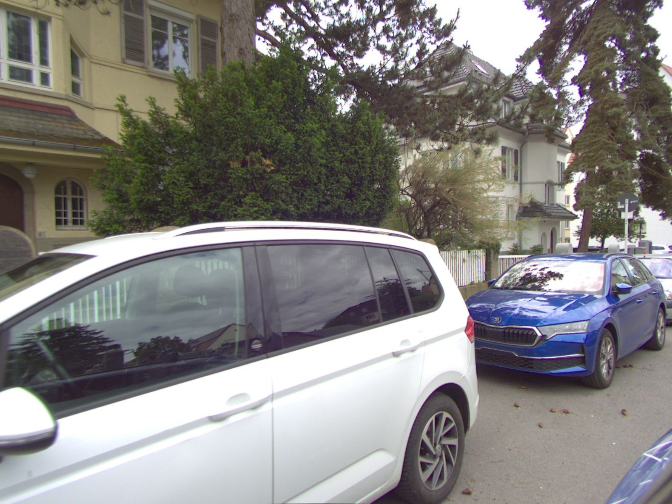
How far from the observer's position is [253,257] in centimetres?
180

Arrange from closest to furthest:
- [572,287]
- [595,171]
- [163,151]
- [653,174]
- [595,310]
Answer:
1. [595,310]
2. [572,287]
3. [163,151]
4. [595,171]
5. [653,174]

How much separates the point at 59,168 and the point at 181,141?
4.81 meters

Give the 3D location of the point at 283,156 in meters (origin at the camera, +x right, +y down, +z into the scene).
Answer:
(-0.78, -1.37, 6.15)

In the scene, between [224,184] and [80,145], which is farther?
[80,145]

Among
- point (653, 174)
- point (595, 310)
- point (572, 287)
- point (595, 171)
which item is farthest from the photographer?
point (653, 174)

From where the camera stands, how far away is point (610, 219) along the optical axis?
2663 cm

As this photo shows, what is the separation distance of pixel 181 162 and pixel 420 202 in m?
6.34

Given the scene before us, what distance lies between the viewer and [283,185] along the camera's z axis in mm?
6144

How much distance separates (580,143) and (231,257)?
23.2 metres

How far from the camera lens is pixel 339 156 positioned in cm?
656

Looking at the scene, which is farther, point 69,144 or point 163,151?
point 69,144

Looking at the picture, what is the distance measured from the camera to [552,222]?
85.1 ft

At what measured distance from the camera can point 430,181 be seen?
10561 mm

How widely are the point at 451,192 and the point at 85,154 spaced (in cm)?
779

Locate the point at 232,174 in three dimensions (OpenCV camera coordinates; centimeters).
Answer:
(-137, -99, 547)

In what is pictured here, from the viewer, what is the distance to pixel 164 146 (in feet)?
20.9

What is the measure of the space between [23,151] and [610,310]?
9865 millimetres

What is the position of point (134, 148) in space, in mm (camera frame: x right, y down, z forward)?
(-2847, -1408, 5765)

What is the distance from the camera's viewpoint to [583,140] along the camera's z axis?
20.7 meters

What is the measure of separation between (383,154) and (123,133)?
4039 mm

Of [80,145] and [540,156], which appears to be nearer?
[80,145]

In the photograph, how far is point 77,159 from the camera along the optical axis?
8417mm
